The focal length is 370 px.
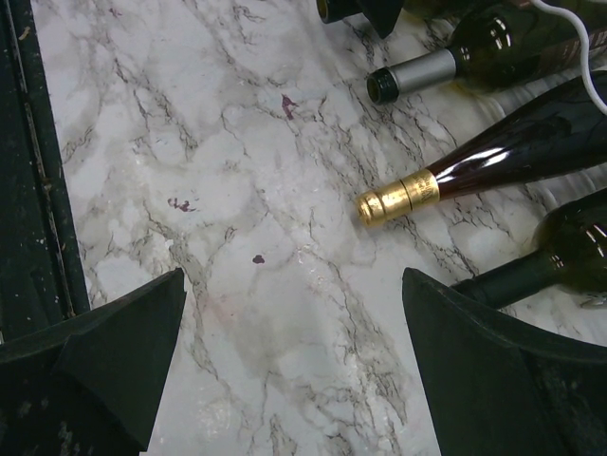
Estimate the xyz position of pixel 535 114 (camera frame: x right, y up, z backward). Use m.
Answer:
(0.182, 0.092, -0.292)

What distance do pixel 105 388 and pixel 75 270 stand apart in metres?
0.26

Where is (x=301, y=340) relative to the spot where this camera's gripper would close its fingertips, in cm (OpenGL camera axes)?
(0.2, -6.8, -14.7)

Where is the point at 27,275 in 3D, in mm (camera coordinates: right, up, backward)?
(-229, -37, -302)

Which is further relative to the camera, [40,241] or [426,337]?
[40,241]

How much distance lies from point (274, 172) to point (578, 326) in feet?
0.95

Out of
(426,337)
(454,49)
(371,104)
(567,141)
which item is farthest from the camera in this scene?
(371,104)

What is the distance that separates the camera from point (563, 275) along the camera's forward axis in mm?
260

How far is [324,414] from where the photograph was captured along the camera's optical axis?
11.12 inches

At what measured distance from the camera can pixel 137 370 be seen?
10.8cm

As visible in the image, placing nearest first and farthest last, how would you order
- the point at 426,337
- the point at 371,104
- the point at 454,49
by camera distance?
1. the point at 426,337
2. the point at 454,49
3. the point at 371,104

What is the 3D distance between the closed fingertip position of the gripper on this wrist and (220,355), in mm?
173

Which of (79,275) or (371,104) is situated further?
(371,104)

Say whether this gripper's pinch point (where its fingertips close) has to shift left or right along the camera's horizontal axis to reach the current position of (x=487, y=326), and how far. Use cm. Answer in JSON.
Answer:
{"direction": "right", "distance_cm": 4.8}

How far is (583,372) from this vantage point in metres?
0.05

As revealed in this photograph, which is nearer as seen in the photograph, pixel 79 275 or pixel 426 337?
pixel 426 337

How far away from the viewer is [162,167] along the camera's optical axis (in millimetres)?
329

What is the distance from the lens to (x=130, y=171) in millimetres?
327

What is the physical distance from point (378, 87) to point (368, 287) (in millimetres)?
162

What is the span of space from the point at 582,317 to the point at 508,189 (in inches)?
4.87

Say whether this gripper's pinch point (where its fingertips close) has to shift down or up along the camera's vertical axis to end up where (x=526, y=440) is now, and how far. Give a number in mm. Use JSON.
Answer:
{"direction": "down", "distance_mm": 20}

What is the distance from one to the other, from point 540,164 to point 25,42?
48.2 cm

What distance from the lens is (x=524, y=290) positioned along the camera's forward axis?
260mm

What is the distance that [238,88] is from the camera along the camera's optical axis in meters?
0.35

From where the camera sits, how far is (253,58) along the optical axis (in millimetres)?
361

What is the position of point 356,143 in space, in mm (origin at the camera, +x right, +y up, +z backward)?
(46, 80, -342)

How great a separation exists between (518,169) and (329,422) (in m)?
0.24
